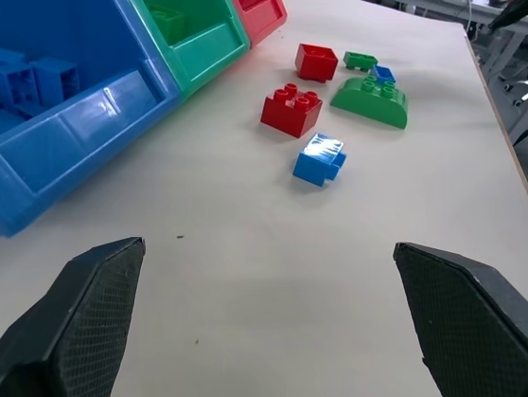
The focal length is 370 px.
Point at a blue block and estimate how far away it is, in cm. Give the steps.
Pixel: (321, 161)
Endpoints: (301, 151), (340, 168)
Apparent size = sqrt((340 - 301)^2 + (168 - 151)^2) = 43 px
Actual size: about 2.4 cm
Distance = focal length * actual size / apparent size = 370 * 2.4 / 43 = 20.7 cm
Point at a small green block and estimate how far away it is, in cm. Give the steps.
Pixel: (381, 103)
Endpoints: (341, 87), (407, 109)
Apparent size = sqrt((407 - 341)^2 + (109 - 87)^2) = 70 px
Actual size: about 5.4 cm
Distance = focal length * actual size / apparent size = 370 * 5.4 / 70 = 28.5 cm
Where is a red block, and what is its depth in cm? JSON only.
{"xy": [316, 62], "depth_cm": 32.4}
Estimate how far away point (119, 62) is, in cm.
18.5
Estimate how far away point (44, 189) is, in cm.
12.4
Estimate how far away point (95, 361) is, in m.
0.069
